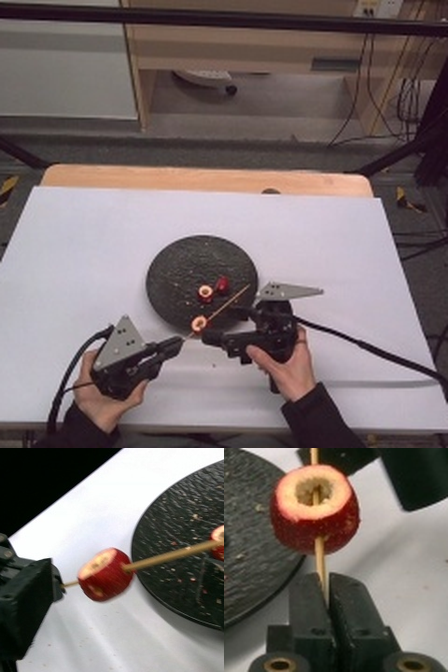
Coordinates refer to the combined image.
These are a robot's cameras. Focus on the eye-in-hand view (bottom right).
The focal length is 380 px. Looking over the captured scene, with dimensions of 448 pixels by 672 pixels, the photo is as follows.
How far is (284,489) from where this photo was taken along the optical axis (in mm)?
106

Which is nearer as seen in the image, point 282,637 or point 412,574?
point 282,637

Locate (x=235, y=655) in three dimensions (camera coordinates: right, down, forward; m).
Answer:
(-0.049, 0.046, 0.176)

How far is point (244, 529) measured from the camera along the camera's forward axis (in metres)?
0.232

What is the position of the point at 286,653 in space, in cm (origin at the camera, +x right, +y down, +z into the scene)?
(-1.0, 1.8, 7.3)

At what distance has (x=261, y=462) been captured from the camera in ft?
0.913

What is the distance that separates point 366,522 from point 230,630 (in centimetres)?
13.6

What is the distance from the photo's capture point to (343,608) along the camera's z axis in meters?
0.090

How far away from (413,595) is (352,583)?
5.16 inches

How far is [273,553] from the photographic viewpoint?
21.1 cm

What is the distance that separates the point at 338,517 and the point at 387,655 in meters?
0.040

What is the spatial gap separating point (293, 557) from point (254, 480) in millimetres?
89

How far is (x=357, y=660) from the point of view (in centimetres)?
7.7

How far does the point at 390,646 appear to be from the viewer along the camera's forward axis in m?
0.079

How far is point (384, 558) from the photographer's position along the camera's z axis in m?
0.251

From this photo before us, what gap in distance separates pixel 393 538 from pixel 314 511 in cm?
17.6

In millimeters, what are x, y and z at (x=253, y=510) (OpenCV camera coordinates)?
(-55, -33, 246)

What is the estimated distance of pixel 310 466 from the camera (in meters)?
0.112

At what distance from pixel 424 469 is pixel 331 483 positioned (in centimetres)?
2.5
